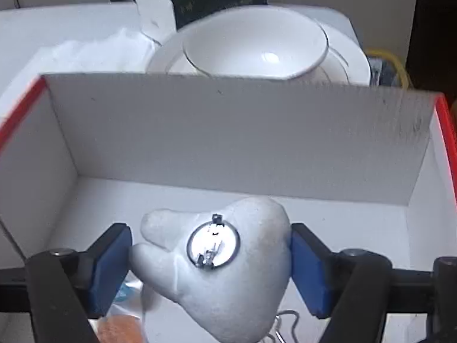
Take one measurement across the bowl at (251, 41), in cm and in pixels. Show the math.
Actual size ≈ 11.6 cm
Edge pixels: (184, 39), (328, 44)
Apparent size = √((328 - 184)² + (44 - 39)²) = 144 px
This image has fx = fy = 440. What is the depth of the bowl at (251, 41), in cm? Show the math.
Depth = focal length · actual size / apparent size = 440 · 11.6 / 144 = 35.4 cm
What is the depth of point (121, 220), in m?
0.331
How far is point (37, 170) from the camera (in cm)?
30.3
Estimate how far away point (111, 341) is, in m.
0.242
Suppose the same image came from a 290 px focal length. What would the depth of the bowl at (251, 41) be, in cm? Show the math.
Depth = focal length · actual size / apparent size = 290 · 11.6 / 144 = 23.4 cm
